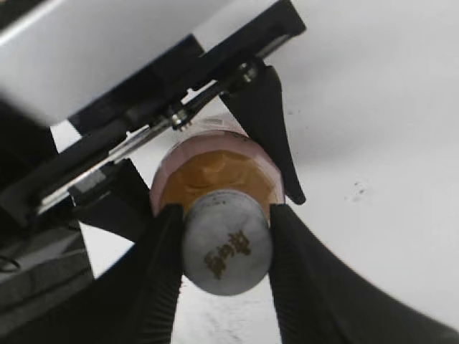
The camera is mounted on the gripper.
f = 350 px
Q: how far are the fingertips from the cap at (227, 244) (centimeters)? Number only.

1.7

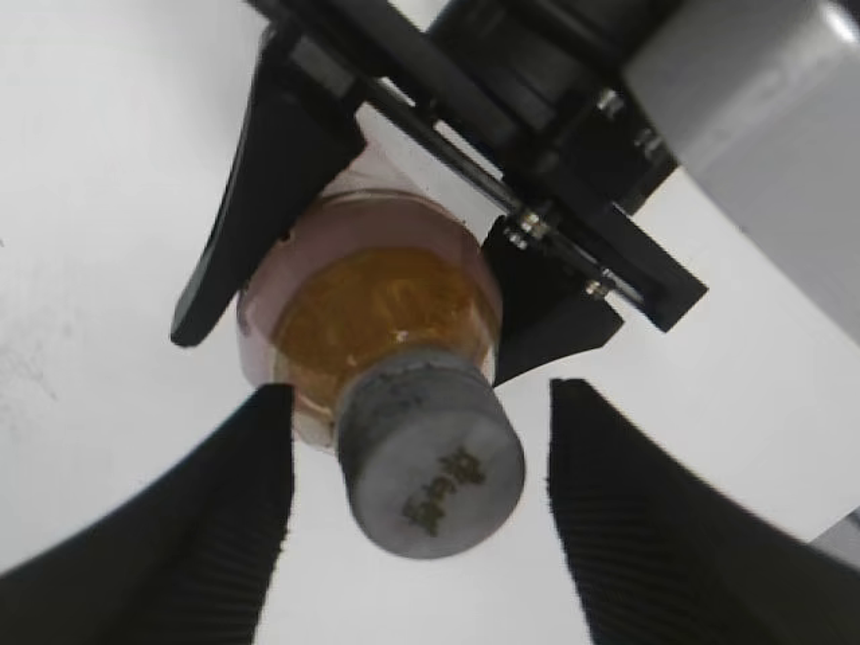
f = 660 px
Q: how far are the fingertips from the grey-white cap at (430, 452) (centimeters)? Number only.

2.3

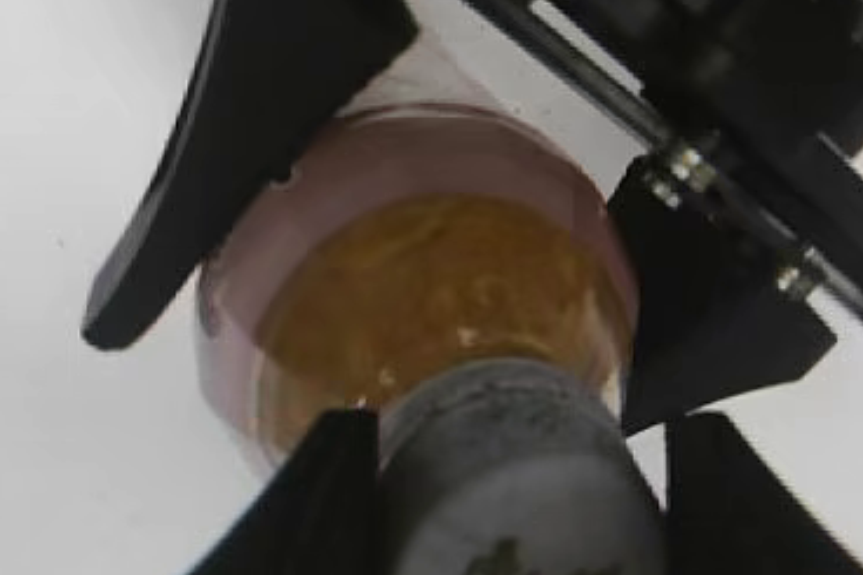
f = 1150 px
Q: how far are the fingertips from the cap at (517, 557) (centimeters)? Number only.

1.7

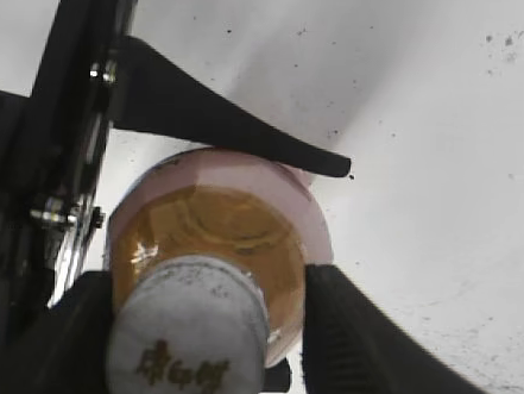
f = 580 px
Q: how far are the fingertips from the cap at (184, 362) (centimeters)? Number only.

2.2

